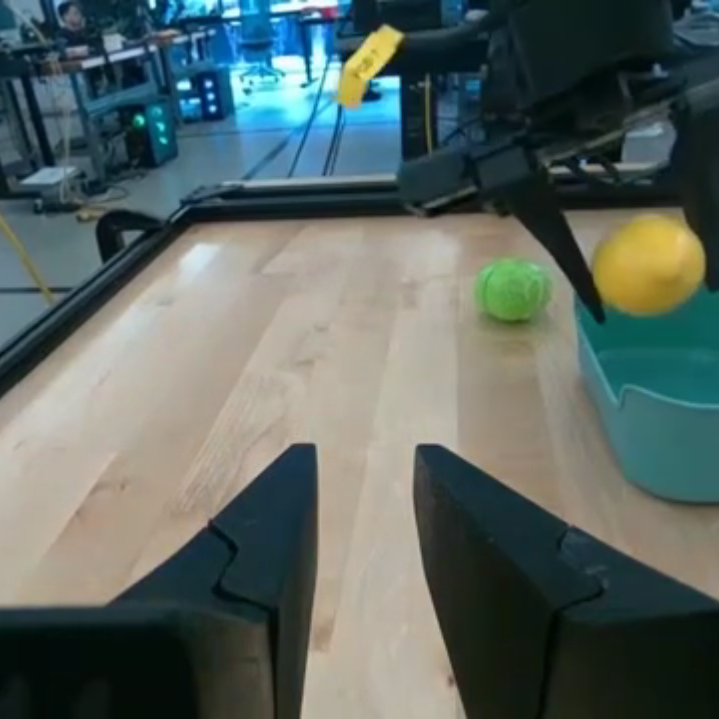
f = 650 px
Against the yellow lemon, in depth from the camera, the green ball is farther.
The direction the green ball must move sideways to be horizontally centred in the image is left.
